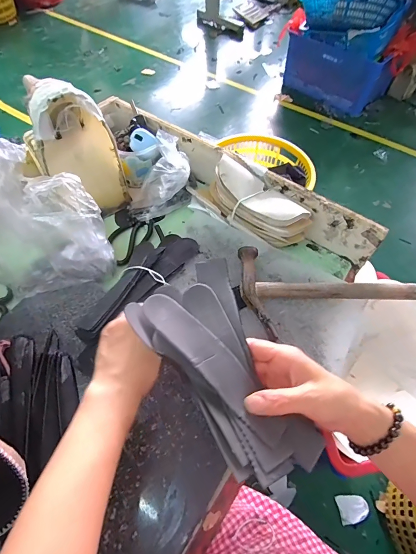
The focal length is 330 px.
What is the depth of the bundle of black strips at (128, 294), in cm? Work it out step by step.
Edge pixels: (76, 336), (188, 238)
Actual size: about 21.0 cm
Size in pixels = sqrt((188 - 76)^2 + (336 - 238)^2) = 149 px
Distance from the camera = focal length * actual size / size in pixels = 330 * 21.0 / 149 = 46.5 cm
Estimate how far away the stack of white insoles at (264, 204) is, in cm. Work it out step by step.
Edge pixels: (215, 175), (304, 237)
Actual size: about 17.1 cm
Size in pixels = sqrt((304 - 215)^2 + (237 - 175)^2) = 108 px
Distance from the camera = focal length * actual size / size in pixels = 330 * 17.1 / 108 = 52.3 cm
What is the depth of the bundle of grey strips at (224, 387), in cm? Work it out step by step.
Edge pixels: (197, 265), (311, 471)
Actual size: about 22.8 cm
Size in pixels = sqrt((311 - 197)^2 + (471 - 265)^2) = 235 px
Distance from the camera = focal length * actual size / size in pixels = 330 * 22.8 / 235 = 32.0 cm
